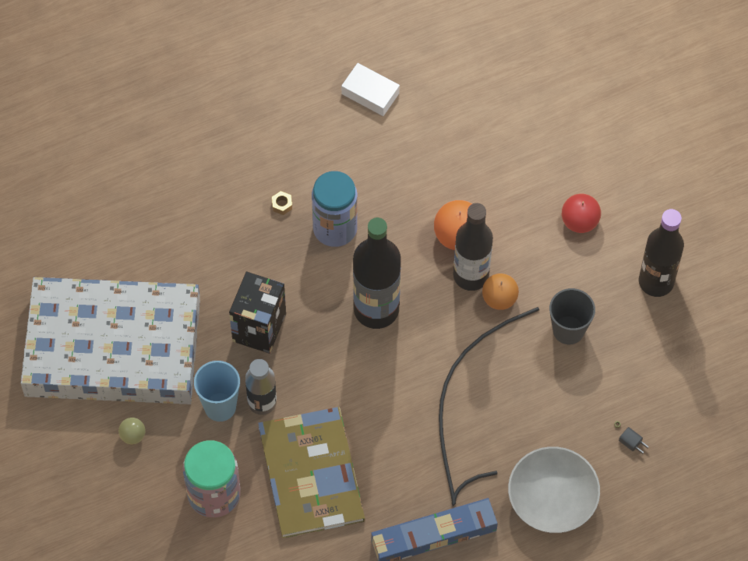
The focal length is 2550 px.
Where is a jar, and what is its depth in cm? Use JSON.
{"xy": [334, 209], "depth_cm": 413.2}
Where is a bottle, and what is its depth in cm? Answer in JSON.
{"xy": [662, 256], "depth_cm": 409.0}
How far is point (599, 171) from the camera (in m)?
4.320
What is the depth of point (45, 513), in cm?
405.1
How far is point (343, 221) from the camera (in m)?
4.172
